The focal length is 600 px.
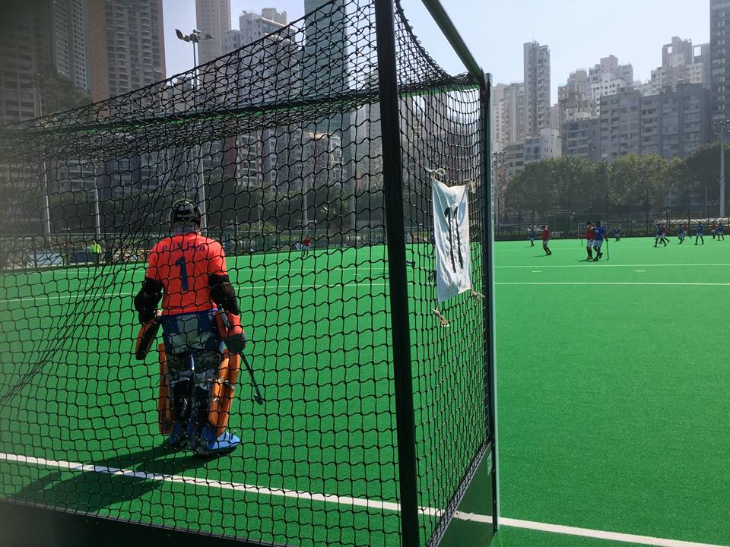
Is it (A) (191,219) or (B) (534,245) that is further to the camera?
(B) (534,245)

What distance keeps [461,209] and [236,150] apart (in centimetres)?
227

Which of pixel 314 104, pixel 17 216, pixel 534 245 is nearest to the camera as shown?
pixel 314 104

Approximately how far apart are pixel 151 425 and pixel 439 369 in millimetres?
3255

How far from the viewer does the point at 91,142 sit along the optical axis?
467cm

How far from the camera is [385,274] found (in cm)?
259

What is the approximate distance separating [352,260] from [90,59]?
22253 millimetres

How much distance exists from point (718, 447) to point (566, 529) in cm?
185

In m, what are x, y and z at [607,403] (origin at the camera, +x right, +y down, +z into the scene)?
(2.24, 1.20, 5.59)

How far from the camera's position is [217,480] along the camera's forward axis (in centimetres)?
412

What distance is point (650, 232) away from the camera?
194 feet

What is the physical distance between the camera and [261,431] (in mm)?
5223

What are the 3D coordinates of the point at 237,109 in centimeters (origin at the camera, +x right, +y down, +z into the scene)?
(-86, -111, 408)

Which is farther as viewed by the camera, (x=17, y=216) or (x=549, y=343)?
(x=549, y=343)

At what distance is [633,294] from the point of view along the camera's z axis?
13320 millimetres

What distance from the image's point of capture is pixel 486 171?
3.62 meters

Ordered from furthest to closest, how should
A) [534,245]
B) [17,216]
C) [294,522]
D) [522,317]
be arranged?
[534,245] → [522,317] → [17,216] → [294,522]

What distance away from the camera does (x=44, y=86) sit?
6.98 meters

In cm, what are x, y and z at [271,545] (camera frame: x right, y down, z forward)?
(-42, 124, 275)

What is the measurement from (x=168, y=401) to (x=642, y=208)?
253 feet

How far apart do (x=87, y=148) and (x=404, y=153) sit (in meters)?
3.12

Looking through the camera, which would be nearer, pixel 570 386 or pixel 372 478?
pixel 372 478

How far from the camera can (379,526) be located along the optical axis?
338 cm
